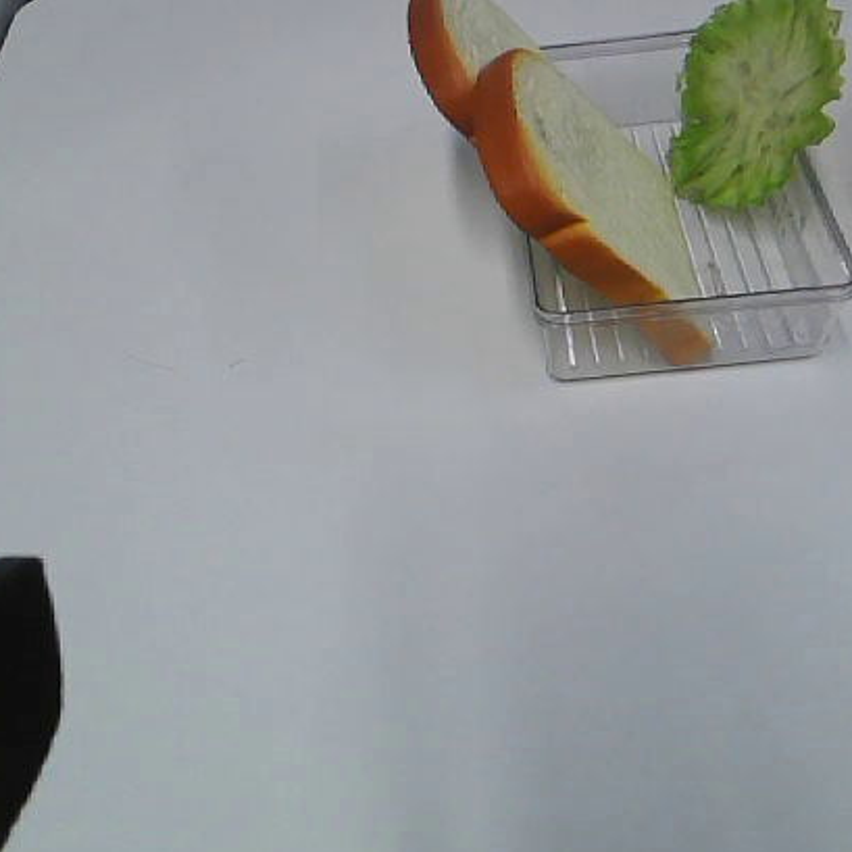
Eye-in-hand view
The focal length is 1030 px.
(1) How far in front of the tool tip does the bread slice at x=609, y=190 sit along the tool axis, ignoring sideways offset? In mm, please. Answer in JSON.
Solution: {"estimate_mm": 333}
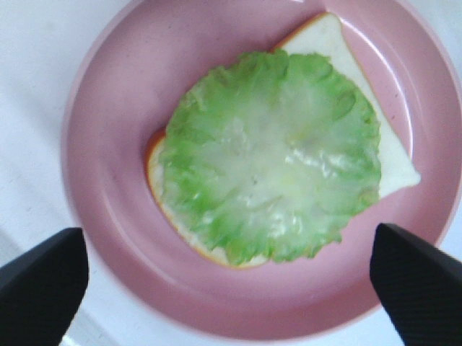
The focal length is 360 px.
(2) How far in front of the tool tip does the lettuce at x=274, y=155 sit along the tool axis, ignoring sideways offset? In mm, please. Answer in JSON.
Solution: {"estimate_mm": 58}
